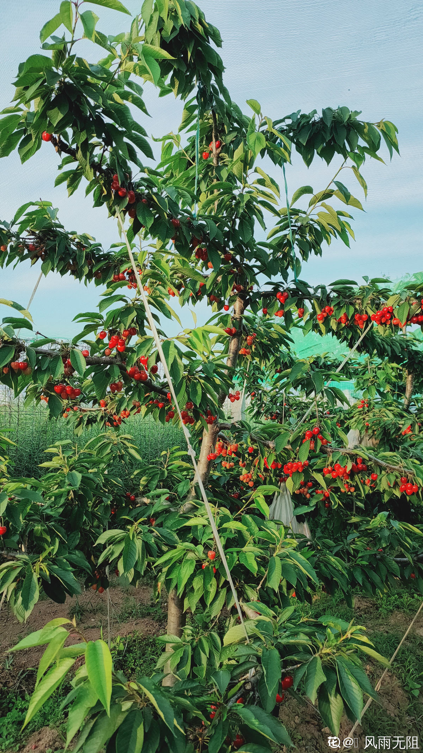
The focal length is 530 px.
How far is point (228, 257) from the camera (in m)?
1.557
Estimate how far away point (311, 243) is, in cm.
172.4
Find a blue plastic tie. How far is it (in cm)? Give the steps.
Location: (197, 146)
Endpoints: (195, 215), (198, 81)
Apparent span = √((198 - 195)² + (215 - 81)²) = 134 px
True span ≈ 35.4 cm
Distance from the camera = focal length × true span / apparent span = 530 × 35.4 / 134 = 140.0 cm
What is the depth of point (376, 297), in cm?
171.7
